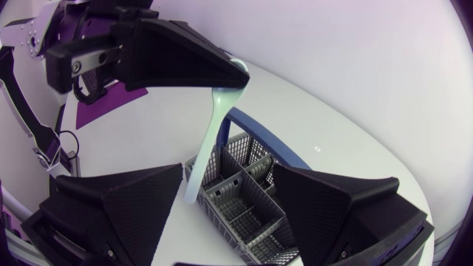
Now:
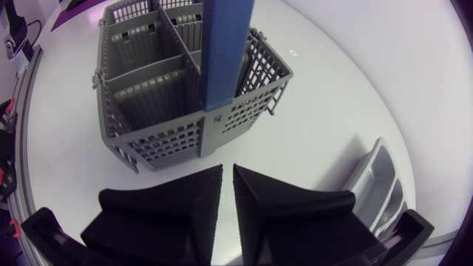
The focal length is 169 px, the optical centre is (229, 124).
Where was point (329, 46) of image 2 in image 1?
[339, 123]
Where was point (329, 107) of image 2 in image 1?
hidden
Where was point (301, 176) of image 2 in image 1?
hidden
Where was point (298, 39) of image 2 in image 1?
[317, 130]
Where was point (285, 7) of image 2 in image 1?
[296, 91]
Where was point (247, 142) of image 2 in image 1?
hidden
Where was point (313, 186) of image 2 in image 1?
hidden
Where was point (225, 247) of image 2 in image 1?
out of view
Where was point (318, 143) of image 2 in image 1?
hidden
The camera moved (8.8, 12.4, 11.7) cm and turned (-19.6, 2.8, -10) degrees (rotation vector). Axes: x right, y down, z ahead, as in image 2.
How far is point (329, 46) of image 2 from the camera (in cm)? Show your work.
Same point in image 1: (339, 123)
Lens distortion: too large to triangulate
Estimated depth ≈ 41.4 cm
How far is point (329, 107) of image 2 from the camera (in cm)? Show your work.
Same point in image 1: hidden, so can't triangulate
Estimated depth ≈ 29.1 cm
